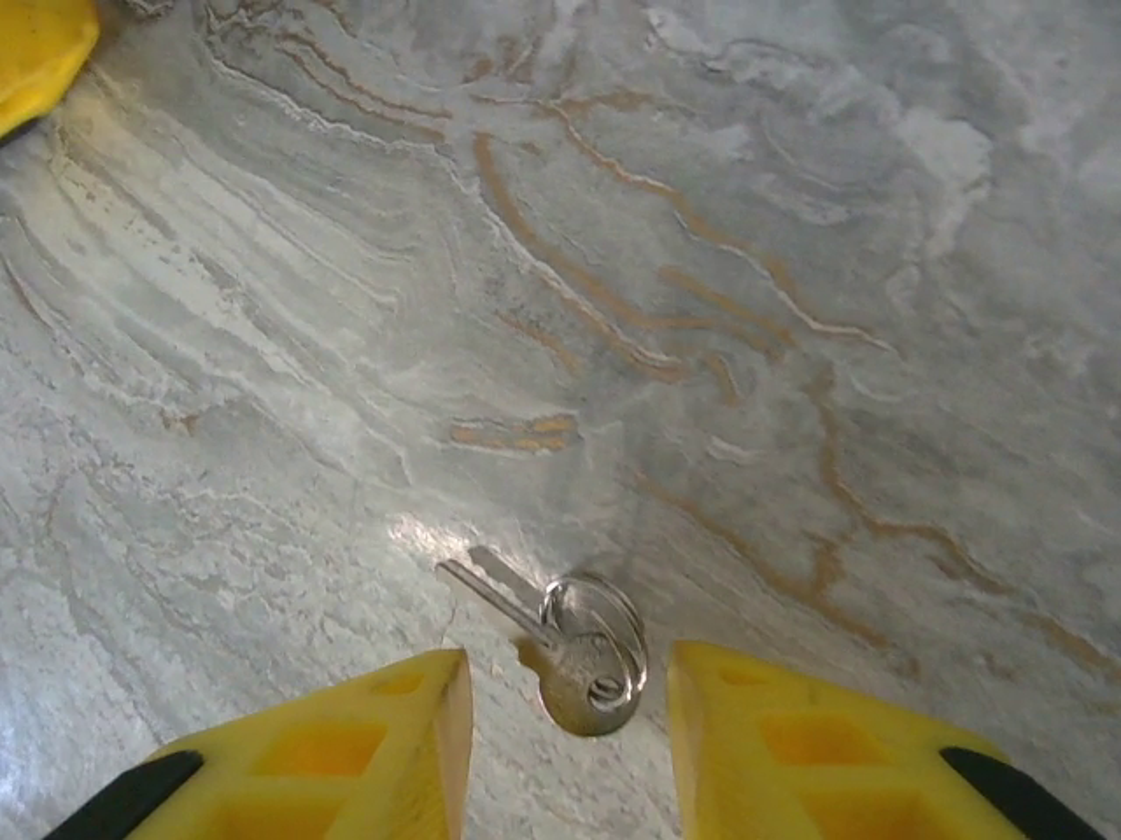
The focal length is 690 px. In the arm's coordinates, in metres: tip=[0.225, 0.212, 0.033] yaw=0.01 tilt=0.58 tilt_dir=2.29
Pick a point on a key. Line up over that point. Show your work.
Key: pixel (566, 651)
Spot straight below the gripper: (614, 637)
Error right in the image ≈ -0.009 m
Error up in the image ≈ -0.004 m
Image right, in the arm's axes = (cos(yaw), sin(yaw)) = (cos(0.01), sin(0.01)) = (1.000, 0.010)
Image up, in the arm's axes = (-sin(yaw), cos(yaw)) = (-0.010, 1.000)
Move = error right · image right + error up · image up = -0.009 · (1.000, 0.010) + (-0.004) · (-0.010, 1.000) = (-0.009, -0.004) m
Goal = tip + move = (0.225, 0.212) + (-0.009, -0.004) = (0.216, 0.208) m
Distance to move = √((-0.009)² + (-0.004)²) = 0.010 m
Lined up to begin with (within 0.02 m)? 0.010 < 0.02, so yes
